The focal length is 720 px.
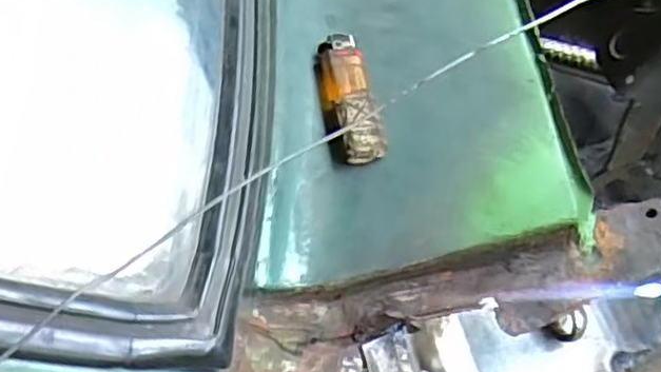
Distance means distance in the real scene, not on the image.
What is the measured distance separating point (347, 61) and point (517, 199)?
11.7 cm

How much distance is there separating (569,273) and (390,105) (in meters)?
0.13

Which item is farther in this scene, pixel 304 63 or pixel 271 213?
pixel 304 63

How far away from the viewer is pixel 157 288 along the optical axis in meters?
0.31

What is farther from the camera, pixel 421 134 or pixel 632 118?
pixel 421 134

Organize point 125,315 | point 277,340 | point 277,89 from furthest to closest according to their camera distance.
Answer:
point 277,89
point 277,340
point 125,315

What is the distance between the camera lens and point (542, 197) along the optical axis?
1.195ft

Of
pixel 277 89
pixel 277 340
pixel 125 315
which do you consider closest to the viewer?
pixel 125 315

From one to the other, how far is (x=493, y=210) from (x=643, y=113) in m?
0.09

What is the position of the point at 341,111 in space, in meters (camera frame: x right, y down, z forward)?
(0.005, -0.039, 0.371)

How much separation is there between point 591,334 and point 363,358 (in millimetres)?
205

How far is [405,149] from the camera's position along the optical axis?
0.38 meters

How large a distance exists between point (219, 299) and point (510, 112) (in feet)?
0.61

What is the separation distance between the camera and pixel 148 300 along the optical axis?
30.3 cm

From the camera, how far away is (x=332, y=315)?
0.36 meters

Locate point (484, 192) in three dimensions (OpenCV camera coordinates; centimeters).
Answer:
(7.9, 0.3, 36.5)

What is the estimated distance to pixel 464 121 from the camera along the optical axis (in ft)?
1.25

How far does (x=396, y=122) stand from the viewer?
38.2 cm

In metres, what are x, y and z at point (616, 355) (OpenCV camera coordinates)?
(0.188, 0.112, 0.469)

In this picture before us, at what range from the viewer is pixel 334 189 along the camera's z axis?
36.1 cm

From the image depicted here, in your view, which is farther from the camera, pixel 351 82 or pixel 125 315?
pixel 351 82

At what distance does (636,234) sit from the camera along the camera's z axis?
1.274ft

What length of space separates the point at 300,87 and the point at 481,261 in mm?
131
